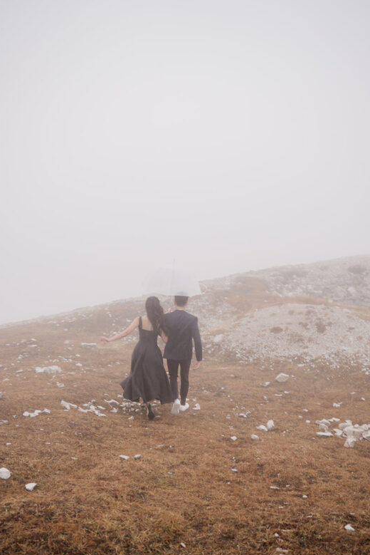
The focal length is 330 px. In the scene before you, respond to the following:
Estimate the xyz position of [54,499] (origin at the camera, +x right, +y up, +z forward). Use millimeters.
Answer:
(-2168, -3716, 5398)

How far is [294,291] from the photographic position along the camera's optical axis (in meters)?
37.7

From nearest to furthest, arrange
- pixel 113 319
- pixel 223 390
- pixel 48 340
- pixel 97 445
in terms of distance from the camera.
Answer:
pixel 97 445 → pixel 223 390 → pixel 48 340 → pixel 113 319

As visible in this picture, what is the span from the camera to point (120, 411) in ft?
35.7

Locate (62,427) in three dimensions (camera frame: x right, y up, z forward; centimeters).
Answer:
(-329, -407, 880)

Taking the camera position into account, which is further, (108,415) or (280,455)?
(108,415)

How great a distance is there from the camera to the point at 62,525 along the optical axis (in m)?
4.71

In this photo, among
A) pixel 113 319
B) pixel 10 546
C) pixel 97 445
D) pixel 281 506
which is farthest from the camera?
pixel 113 319

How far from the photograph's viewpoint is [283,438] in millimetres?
9664

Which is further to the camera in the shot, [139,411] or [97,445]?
[139,411]

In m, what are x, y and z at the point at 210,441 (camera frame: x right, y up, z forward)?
(0.73, -4.62, 9.02)

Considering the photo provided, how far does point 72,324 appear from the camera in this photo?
27.7 meters

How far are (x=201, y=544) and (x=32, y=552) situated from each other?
2.28 metres

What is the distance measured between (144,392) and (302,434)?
16.9 feet

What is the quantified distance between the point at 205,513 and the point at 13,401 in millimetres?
7395

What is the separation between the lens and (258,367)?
726 inches

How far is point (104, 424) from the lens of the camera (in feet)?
30.9

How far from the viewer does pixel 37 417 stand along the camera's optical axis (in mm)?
9253

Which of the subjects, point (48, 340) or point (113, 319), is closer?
point (48, 340)

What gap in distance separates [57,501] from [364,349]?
732 inches

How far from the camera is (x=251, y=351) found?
2025cm

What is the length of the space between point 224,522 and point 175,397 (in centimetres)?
588

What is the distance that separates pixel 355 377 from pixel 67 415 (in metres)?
14.0
